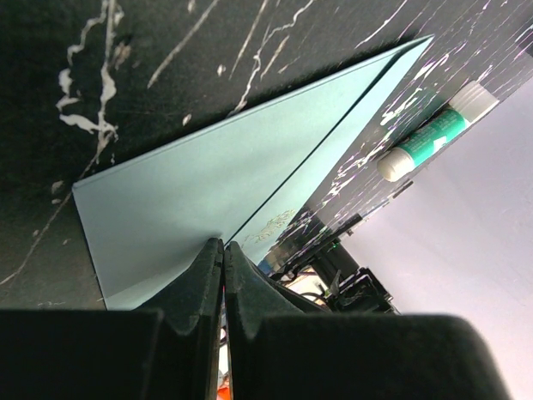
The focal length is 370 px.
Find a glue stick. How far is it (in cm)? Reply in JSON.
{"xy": [472, 103], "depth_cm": 23.4}
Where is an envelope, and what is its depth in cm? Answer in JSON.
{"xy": [224, 184], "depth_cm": 10.5}
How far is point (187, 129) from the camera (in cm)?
7.2
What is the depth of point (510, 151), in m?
0.610
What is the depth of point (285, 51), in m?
0.071
